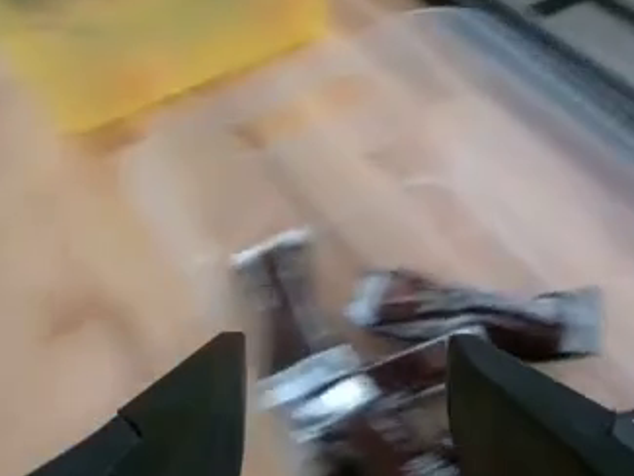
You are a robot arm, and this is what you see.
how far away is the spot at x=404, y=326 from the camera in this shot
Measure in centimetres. 23.1
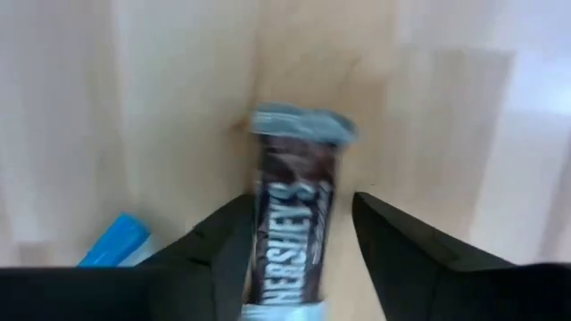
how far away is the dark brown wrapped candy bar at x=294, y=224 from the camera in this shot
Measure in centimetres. 8.7
